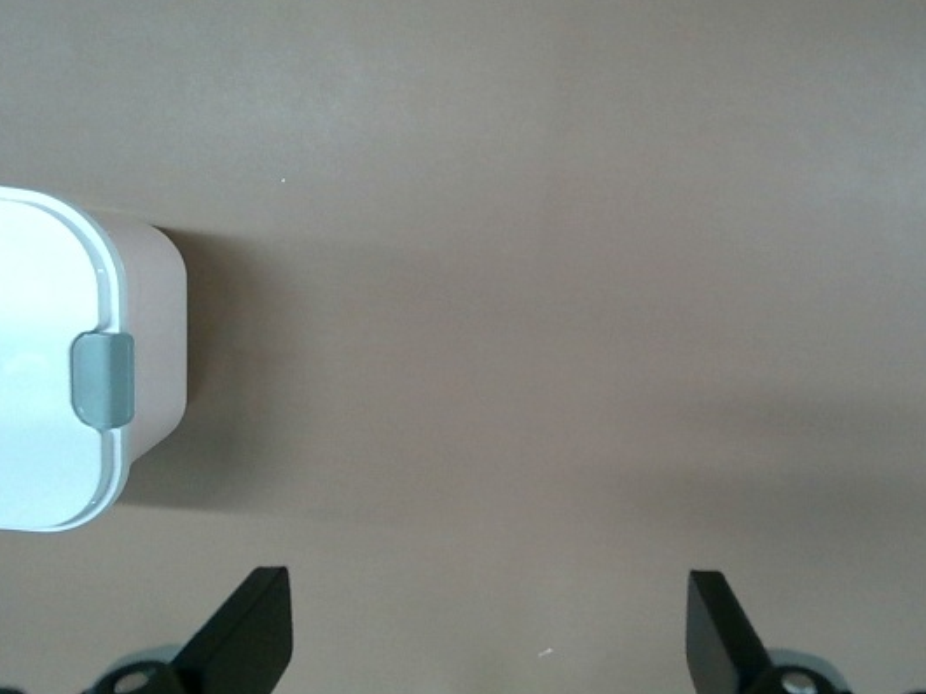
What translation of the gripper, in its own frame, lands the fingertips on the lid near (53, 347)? 297 millimetres left, 26 millimetres up, 270 millimetres forward
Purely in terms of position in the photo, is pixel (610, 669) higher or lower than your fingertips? Lower
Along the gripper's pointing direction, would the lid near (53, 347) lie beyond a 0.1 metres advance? Yes
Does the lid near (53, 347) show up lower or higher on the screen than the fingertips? Higher
